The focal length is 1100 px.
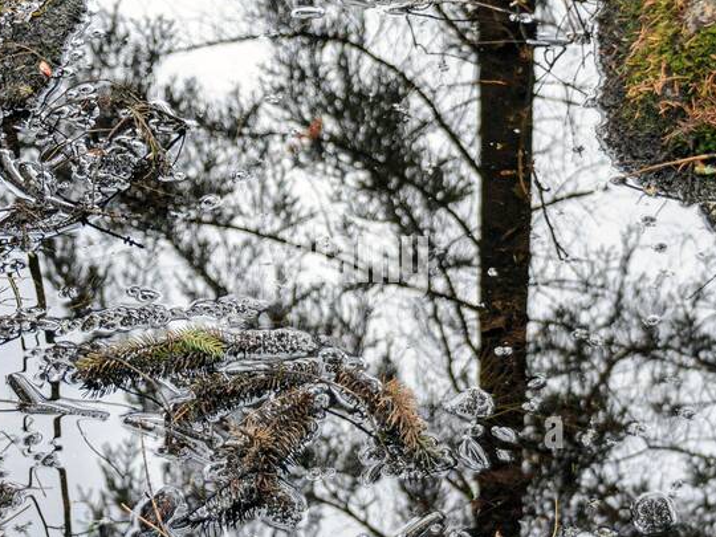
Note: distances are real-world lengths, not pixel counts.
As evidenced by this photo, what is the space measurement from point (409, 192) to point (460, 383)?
0.92 m

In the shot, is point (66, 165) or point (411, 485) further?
point (66, 165)

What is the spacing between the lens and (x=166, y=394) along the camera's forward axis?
318 centimetres

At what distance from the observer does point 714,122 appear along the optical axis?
3.92 meters

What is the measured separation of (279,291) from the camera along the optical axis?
138 inches

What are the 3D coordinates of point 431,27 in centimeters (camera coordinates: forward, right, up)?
(456, 30, 99)

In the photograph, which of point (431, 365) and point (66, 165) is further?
point (66, 165)

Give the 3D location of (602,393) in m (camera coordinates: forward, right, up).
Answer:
(3.19, 0.71, -0.37)

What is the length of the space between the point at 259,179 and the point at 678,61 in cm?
160

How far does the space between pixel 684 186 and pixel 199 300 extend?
5.69 feet

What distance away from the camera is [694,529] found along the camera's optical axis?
285cm

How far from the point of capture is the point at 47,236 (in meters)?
3.72

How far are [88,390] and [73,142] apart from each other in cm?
120

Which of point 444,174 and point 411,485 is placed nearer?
point 411,485

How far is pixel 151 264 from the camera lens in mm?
3622

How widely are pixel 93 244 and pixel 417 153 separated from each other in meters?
1.21

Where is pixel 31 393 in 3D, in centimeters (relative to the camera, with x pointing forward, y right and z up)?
(321, -96, -37)

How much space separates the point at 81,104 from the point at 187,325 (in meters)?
1.29

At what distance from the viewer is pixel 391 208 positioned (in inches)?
151

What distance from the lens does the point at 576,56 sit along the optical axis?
439cm

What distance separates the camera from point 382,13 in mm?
4635
